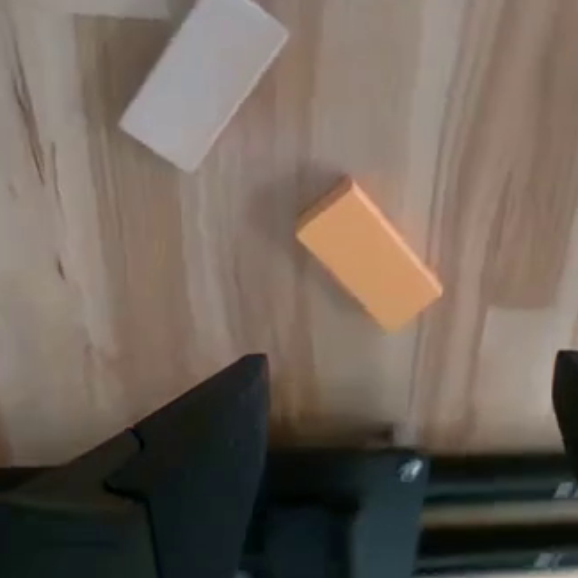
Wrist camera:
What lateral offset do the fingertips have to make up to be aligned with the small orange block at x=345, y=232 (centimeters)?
1.8 centimetres to the left.

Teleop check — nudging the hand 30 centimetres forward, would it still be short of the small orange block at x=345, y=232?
No.

